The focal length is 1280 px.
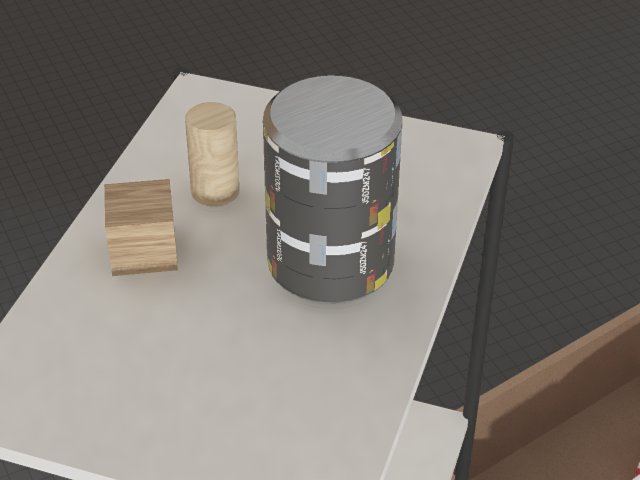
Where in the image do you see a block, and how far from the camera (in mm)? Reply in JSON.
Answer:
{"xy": [140, 227], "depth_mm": 719}

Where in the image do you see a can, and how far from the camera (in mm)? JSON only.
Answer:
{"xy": [331, 187], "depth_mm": 663}

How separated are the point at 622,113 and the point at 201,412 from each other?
4.207ft

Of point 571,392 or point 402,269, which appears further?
point 571,392

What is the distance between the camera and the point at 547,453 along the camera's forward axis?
136.4 centimetres

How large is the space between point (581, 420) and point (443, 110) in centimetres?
58.1

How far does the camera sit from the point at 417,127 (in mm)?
848

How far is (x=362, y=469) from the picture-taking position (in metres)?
0.639

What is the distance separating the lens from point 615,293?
1.548 metres

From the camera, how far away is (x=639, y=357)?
141.9cm

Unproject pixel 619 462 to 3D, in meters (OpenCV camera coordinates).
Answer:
(0.317, 0.235, 1.355)

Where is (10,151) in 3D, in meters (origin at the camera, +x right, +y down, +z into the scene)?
(-0.422, -0.121, 1.748)

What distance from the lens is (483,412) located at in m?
1.271

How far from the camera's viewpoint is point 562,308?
152.9 centimetres

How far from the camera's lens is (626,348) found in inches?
54.54

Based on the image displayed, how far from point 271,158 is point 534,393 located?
71.4cm

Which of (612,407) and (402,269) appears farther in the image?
(612,407)

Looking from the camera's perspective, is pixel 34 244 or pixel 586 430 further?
pixel 34 244

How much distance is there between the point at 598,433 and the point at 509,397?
0.157 metres
